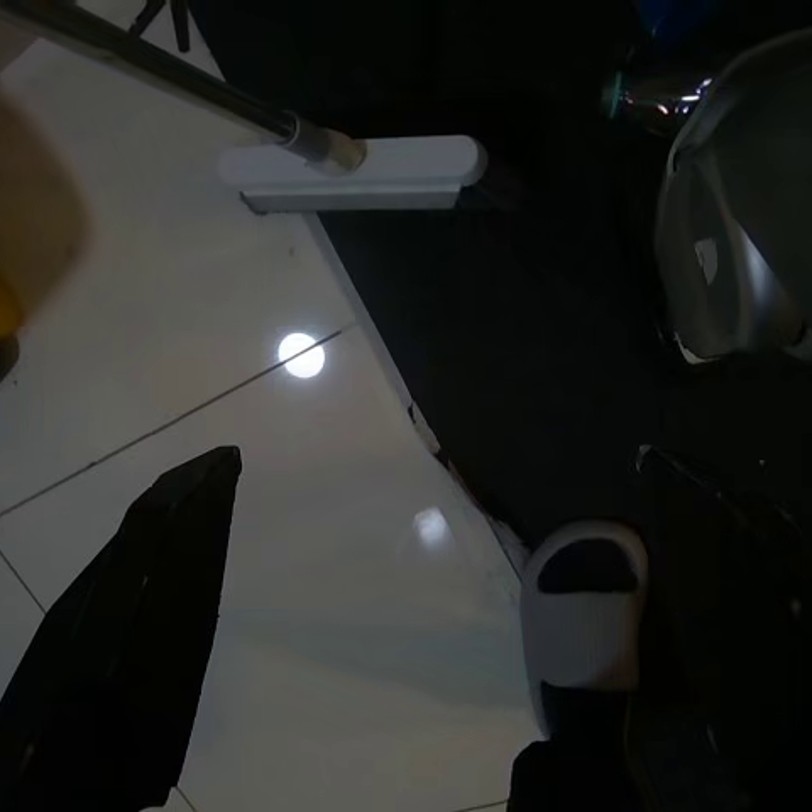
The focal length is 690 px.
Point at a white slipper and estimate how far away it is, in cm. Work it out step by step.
Location: (582, 635)
Endpoints: (523, 627), (638, 627)
Size in pixels = 638 - 523 = 115 px
Real size ~ 9.9 cm
Distance from the camera = focal length * real size / size in pixels = 690 * 9.9 / 115 = 59.4 cm
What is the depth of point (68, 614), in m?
0.074
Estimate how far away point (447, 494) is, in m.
0.634
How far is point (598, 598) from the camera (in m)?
0.590
